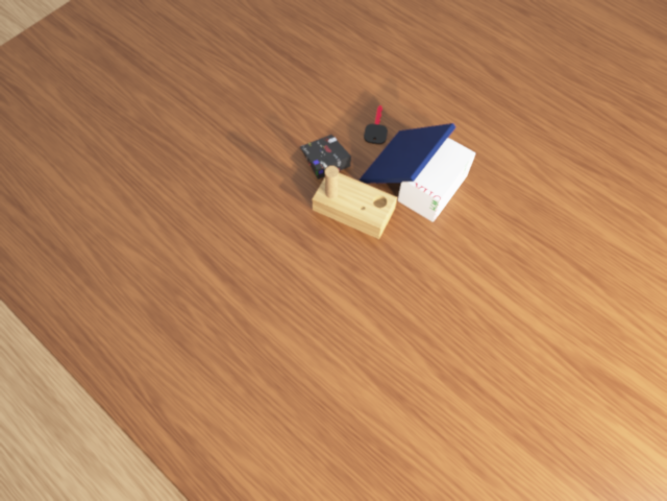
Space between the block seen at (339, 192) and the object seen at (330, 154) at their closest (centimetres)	0.8 cm
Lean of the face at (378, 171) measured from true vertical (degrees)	46°
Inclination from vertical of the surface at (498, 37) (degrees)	90°
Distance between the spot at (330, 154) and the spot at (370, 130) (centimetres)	6.5 cm
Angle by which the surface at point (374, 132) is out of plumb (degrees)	90°
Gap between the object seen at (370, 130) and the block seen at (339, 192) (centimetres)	6.8 cm
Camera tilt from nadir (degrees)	26°
